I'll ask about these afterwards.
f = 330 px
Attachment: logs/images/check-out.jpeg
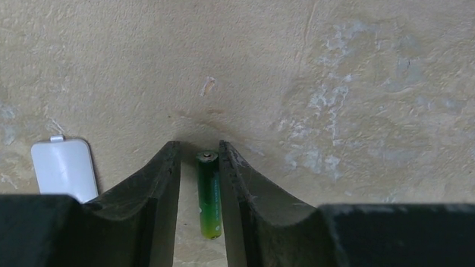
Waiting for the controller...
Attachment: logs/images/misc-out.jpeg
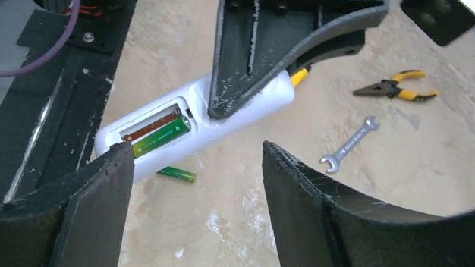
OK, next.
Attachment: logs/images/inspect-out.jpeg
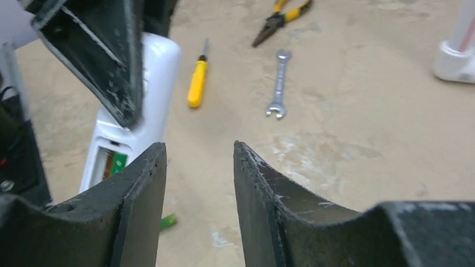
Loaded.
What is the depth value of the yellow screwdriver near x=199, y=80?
Somewhere near 47.4 cm.
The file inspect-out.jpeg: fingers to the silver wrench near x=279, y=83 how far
About 33.0 cm.
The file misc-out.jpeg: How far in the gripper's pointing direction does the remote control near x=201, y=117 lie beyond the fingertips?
Approx. 5.3 cm.
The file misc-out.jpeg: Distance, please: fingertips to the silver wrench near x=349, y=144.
Estimated at 36.5 cm.
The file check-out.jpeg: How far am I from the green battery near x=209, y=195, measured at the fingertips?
Roughly 2.2 cm.
